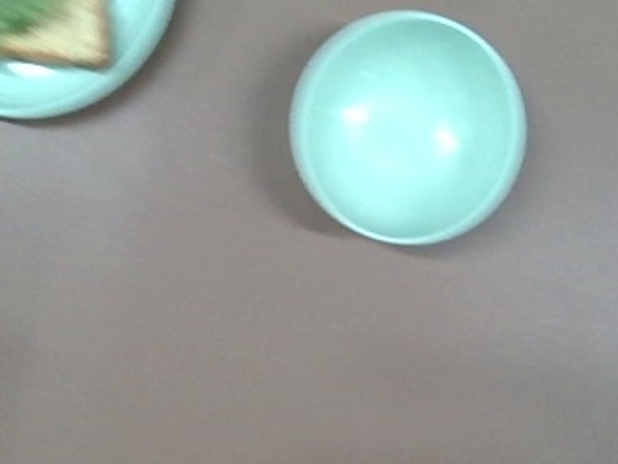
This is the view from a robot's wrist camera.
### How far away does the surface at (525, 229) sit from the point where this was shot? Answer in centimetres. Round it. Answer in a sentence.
Relative to the camera, the surface at (525, 229) sits at a depth of 53 cm.

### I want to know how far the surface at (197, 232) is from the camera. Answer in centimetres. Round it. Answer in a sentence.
In this image, the depth of the surface at (197, 232) is roughly 51 cm.

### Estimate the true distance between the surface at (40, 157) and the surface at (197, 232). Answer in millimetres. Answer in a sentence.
The distance separating the surface at (40, 157) and the surface at (197, 232) is roughly 114 mm.

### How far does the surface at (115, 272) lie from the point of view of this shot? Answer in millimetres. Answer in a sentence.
The distance between the lens and the surface at (115, 272) is 511 mm.

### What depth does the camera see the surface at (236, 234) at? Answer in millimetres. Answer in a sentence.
The surface at (236, 234) appears at a camera distance of 516 mm.

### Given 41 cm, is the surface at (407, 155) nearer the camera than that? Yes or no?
No

